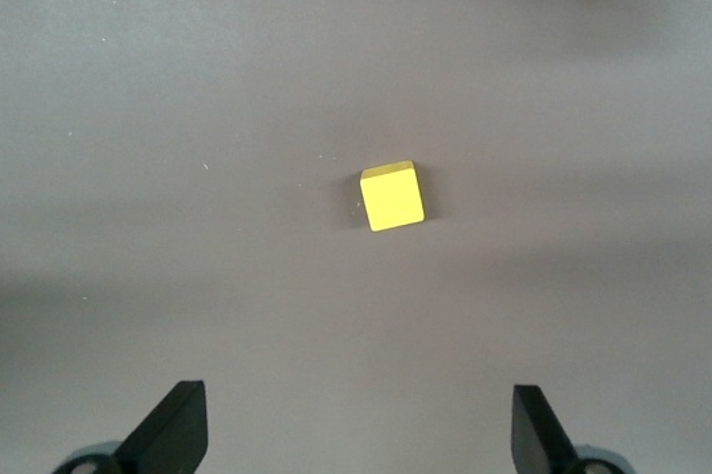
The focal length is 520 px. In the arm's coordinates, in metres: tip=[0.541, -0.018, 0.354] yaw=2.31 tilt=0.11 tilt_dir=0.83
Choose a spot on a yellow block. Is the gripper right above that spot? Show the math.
Yellow block: at (390, 186)
Spot straight below the gripper: (379, 199)
Offset right in the picture ≈ 0.011 m
Offset up in the picture ≈ 0.012 m
Picture right, in the arm's axes = (cos(yaw), sin(yaw)) = (cos(2.31), sin(2.31)) = (-0.674, 0.739)
Picture up, in the arm's axes = (-sin(yaw), cos(yaw)) = (-0.739, -0.674)
Move = offset right * picture right + offset up * picture up = 0.011 * (-0.674, 0.739) + 0.012 * (-0.739, -0.674) = (-0.016, 0.000) m
New position = tip + move = (0.541, -0.018) + (-0.016, 0.000) = (0.525, -0.018) m
Distance to move = sqrt((-0.016)^2 + 0.000^2) = 0.016 m
Lined up (within 0.02 m)? 0.016 < 0.02, so yes
